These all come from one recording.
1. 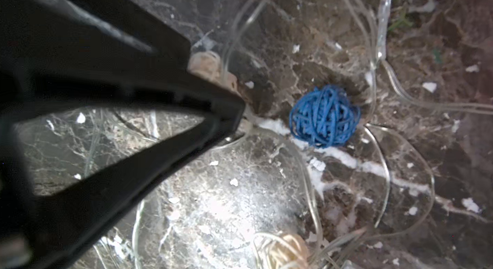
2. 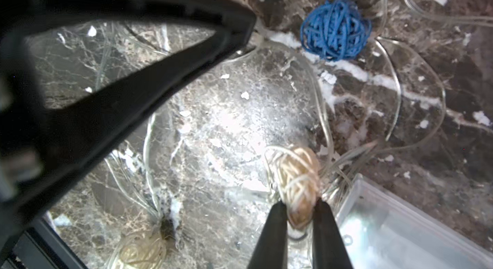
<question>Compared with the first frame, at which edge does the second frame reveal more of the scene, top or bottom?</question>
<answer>bottom</answer>
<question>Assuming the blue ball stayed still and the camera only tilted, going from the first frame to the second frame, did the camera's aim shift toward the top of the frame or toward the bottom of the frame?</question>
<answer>toward the bottom of the frame</answer>
